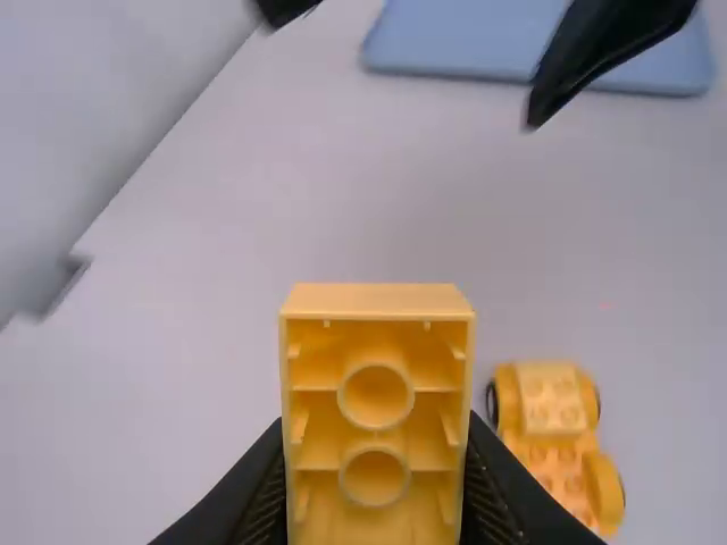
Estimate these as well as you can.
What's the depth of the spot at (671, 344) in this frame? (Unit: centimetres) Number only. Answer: 29.4
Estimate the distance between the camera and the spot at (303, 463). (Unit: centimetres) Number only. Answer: 7.7
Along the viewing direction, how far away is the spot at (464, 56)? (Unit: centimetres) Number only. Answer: 50.8
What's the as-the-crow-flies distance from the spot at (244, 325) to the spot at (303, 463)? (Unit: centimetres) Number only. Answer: 26.6
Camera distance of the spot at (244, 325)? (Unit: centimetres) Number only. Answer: 33.0
